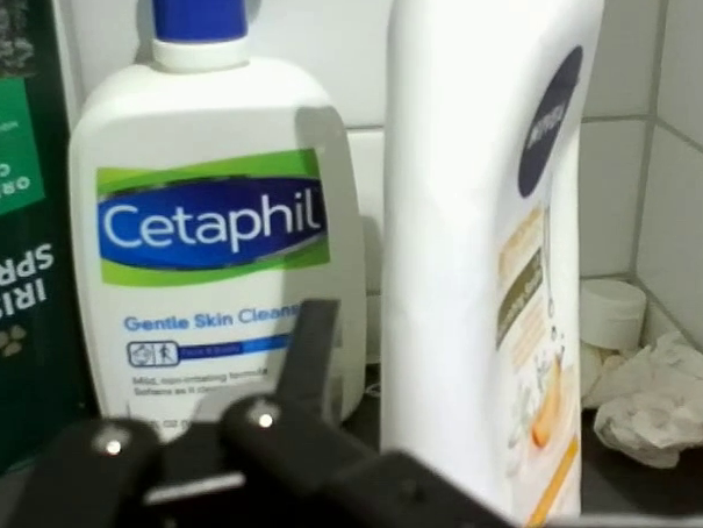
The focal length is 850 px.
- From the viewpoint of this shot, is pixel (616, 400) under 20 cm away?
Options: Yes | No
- No
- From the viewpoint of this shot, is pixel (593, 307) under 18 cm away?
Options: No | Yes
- No
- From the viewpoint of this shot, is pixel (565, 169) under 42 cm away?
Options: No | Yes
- Yes
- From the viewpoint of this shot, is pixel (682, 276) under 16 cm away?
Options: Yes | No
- No
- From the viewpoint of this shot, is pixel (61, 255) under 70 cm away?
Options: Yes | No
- Yes
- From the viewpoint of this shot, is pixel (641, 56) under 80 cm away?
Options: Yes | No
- Yes
